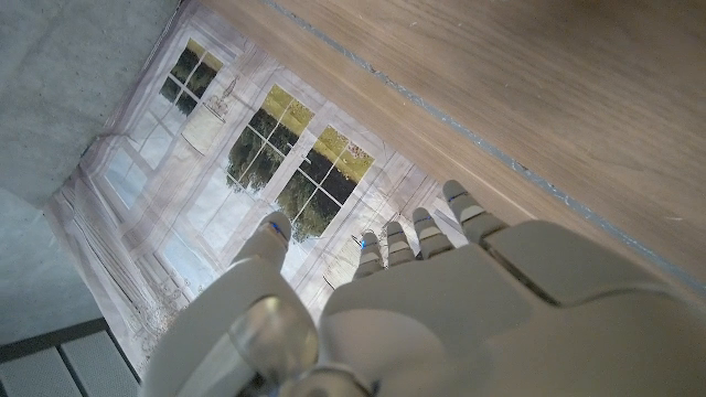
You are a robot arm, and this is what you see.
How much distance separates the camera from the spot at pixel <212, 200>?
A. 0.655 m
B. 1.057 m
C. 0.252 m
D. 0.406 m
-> A
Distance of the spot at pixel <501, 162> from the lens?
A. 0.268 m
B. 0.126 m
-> A
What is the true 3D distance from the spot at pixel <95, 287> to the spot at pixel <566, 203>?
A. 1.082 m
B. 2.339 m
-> A
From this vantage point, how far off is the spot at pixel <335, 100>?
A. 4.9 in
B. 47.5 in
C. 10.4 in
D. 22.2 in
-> D
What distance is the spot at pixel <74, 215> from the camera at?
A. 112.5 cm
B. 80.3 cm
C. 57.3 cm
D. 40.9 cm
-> B
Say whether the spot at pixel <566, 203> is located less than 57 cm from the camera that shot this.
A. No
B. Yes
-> B
